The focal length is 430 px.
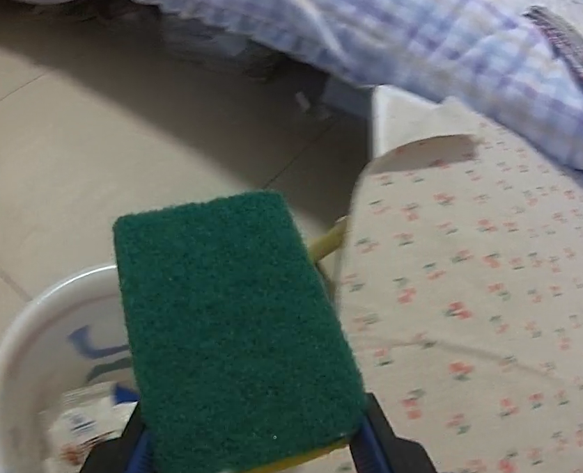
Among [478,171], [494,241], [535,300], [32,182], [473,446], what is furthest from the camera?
[32,182]

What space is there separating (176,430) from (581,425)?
0.303m

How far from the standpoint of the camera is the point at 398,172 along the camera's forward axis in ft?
1.177

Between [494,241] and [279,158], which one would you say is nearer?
[494,241]

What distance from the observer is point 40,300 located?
20.6cm

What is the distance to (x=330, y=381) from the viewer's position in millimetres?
109

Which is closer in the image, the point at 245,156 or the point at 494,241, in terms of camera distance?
the point at 494,241

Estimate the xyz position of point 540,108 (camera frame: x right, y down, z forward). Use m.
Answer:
(0.296, -0.161, 0.436)

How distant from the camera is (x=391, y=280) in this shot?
284 mm

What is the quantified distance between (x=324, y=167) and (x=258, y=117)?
0.582ft

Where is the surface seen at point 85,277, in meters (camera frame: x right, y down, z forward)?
(-0.118, 0.021, 0.226)

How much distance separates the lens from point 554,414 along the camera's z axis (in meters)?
0.243

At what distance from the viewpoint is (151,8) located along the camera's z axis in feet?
3.162

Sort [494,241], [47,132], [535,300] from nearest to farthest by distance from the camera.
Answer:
[535,300], [494,241], [47,132]

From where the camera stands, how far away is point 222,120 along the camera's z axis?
831mm

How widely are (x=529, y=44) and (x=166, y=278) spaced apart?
558mm

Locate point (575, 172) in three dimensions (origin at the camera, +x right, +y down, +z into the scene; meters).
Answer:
(0.369, -0.095, 0.466)

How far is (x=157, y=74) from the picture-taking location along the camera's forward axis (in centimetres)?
88.3

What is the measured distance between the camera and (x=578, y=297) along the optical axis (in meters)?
0.326

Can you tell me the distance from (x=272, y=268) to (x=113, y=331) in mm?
205

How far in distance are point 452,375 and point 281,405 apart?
0.182 m

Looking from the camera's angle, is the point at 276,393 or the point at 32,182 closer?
the point at 276,393

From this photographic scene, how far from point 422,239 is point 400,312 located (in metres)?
0.071
